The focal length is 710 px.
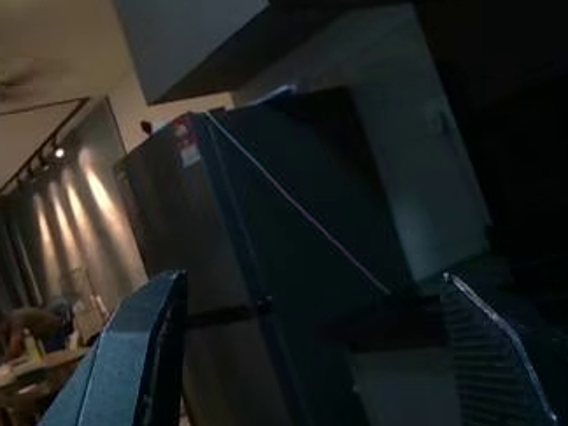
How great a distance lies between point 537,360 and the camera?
86mm

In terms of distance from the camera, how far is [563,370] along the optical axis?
0.08 metres

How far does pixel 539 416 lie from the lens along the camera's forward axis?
81 millimetres

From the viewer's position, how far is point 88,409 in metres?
0.08

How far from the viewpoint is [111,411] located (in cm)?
7.6

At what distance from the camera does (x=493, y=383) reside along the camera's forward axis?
0.09 m

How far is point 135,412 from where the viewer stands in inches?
2.97

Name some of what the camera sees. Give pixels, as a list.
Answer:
- fridge (276, 286)
